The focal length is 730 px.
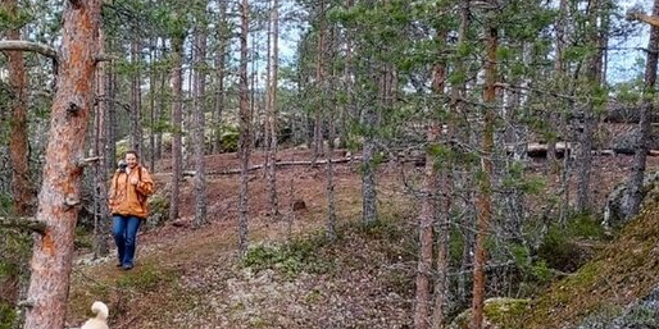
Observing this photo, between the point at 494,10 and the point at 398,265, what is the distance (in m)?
6.35

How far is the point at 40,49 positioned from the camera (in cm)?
445

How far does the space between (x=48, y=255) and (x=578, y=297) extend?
22.4 ft

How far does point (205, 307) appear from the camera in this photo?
1253 cm

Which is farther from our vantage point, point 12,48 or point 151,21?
point 151,21

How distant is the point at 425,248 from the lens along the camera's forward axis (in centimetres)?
951

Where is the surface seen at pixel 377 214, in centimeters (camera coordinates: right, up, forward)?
(94, -110, 1630)

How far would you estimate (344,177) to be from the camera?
2260cm

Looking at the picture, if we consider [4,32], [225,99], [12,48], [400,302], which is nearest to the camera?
[12,48]

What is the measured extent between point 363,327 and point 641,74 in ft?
33.5

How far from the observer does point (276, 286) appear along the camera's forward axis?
1348cm

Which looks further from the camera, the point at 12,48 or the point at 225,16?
the point at 225,16

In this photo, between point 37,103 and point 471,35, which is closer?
point 37,103

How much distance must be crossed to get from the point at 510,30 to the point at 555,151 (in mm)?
15625

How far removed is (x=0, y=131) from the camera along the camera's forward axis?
17.9 feet

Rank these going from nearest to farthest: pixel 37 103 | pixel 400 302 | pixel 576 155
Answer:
pixel 37 103, pixel 400 302, pixel 576 155

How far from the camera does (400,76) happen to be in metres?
10.2

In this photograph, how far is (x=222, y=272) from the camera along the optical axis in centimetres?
1391

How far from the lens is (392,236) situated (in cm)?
1545

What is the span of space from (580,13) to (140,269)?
8254 mm

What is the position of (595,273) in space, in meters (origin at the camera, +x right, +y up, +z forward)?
(3.09, -1.36, 9.69)

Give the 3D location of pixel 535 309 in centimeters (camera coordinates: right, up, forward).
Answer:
(255, -190, 1008)

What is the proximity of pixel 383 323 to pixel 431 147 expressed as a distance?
212 inches
